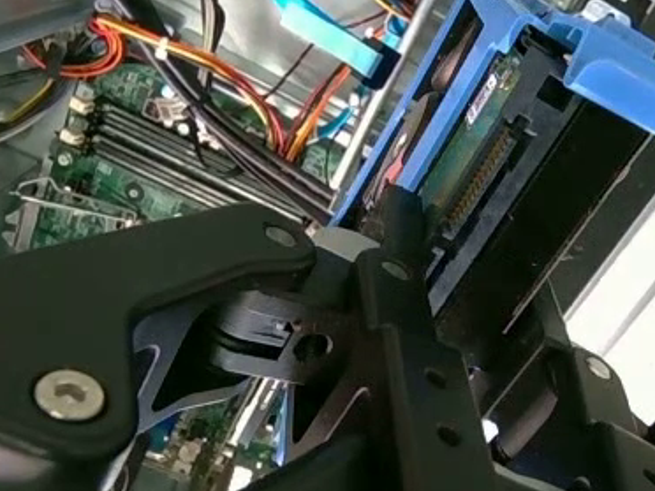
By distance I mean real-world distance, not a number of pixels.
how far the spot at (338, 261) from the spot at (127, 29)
about 231mm

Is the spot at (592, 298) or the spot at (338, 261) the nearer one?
the spot at (338, 261)

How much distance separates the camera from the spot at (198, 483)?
about 478mm

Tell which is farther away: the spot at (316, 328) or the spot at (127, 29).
the spot at (127, 29)

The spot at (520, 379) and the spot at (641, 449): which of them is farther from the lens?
the spot at (520, 379)

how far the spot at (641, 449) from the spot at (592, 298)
about 388mm

